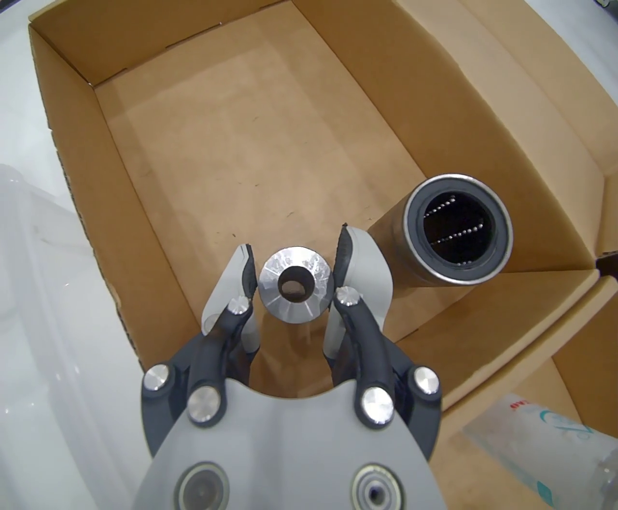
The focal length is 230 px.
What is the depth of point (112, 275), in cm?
10.3
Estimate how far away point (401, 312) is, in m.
0.16
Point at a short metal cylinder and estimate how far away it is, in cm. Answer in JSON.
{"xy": [449, 233], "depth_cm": 12.3}
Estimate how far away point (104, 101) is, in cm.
18.7
